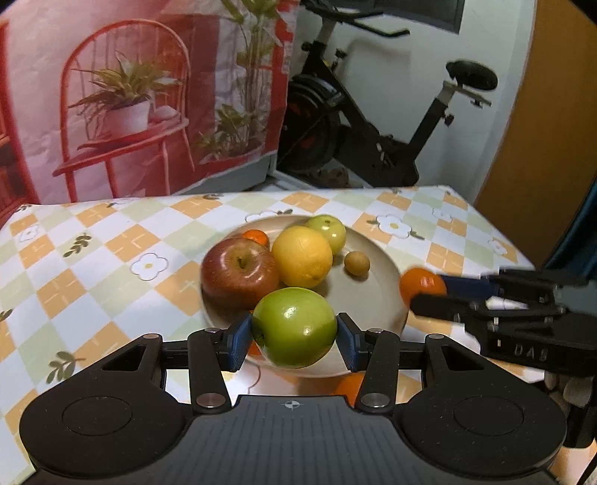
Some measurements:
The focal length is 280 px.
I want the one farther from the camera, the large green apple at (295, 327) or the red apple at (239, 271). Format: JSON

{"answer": "red apple"}

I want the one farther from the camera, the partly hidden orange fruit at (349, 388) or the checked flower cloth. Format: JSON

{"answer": "checked flower cloth"}

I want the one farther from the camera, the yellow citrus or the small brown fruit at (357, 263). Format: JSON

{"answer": "small brown fruit"}

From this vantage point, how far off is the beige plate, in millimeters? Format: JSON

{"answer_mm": 284}

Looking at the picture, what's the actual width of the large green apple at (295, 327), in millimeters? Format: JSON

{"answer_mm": 42}

